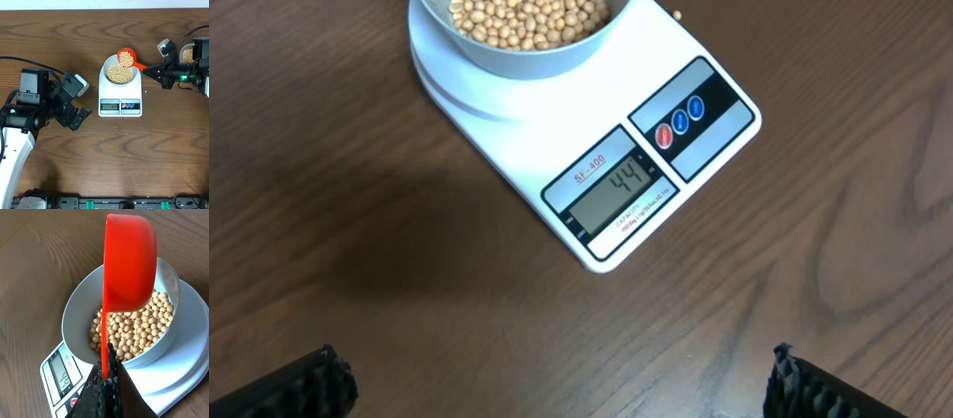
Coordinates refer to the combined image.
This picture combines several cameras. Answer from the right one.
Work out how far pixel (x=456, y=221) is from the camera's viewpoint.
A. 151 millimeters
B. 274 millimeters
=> B.
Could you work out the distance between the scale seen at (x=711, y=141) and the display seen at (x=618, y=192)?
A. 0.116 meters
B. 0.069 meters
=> B.
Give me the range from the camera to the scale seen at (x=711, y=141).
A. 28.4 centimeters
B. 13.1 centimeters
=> A.
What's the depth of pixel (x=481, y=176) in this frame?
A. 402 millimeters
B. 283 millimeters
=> B.
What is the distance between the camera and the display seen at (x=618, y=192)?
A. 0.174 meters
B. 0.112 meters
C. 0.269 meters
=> C.
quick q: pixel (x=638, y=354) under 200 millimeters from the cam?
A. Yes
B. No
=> B.
